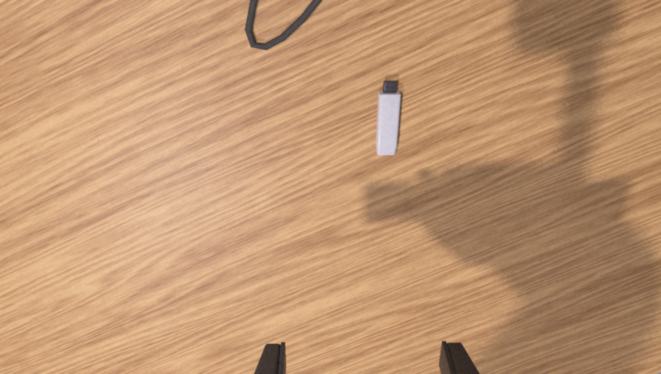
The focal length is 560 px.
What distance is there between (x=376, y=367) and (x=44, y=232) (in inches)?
10.63

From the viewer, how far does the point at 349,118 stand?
1.120ft

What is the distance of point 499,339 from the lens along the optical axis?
447 millimetres

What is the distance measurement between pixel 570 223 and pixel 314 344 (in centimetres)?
21.2

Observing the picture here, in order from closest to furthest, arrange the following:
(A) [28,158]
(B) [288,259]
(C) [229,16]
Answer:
(C) [229,16] < (A) [28,158] < (B) [288,259]

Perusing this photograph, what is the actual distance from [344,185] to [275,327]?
0.134 meters

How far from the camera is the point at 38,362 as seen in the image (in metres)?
0.427

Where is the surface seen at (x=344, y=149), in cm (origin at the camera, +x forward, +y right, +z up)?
(35.2, 0.9, 2.3)

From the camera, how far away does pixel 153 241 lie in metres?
0.377

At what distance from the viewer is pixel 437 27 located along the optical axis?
0.317 m

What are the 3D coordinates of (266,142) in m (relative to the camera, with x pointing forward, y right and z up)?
(0.346, -0.040, 0.028)

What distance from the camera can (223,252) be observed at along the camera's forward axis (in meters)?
0.386

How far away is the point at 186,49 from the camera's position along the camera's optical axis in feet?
1.029

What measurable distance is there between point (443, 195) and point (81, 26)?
0.242 meters

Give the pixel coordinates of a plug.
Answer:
(387, 118)

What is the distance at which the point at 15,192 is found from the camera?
35.2 centimetres

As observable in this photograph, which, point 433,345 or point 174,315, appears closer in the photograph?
point 174,315

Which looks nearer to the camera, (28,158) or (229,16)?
(229,16)
